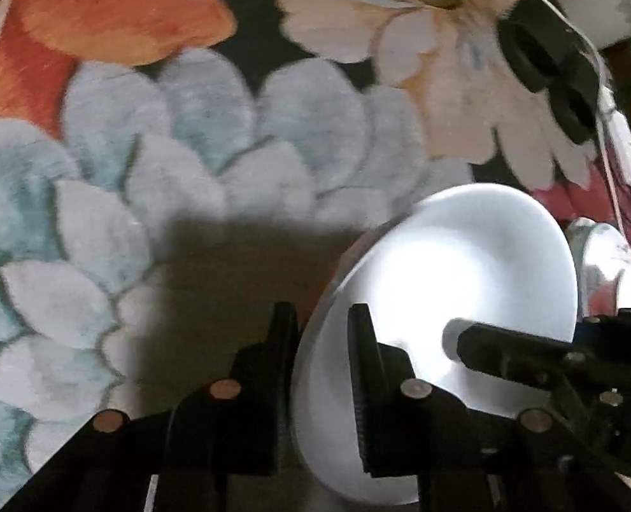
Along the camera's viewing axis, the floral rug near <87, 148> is 0.186 m out.
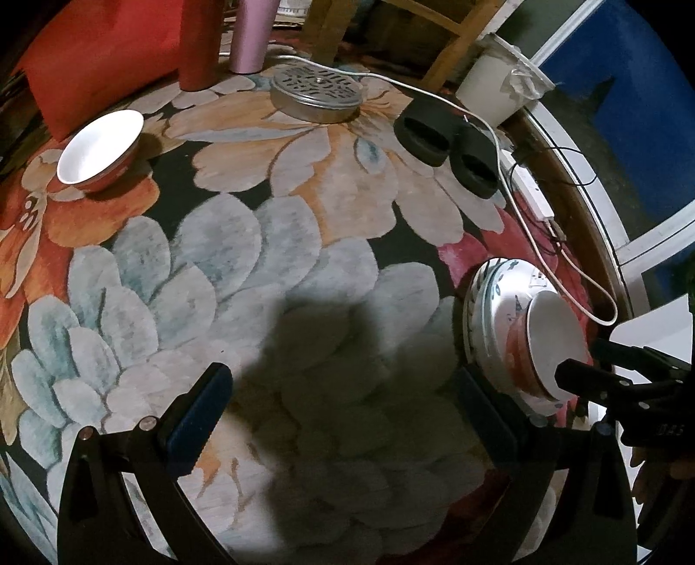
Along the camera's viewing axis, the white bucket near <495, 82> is 0.449 m out.
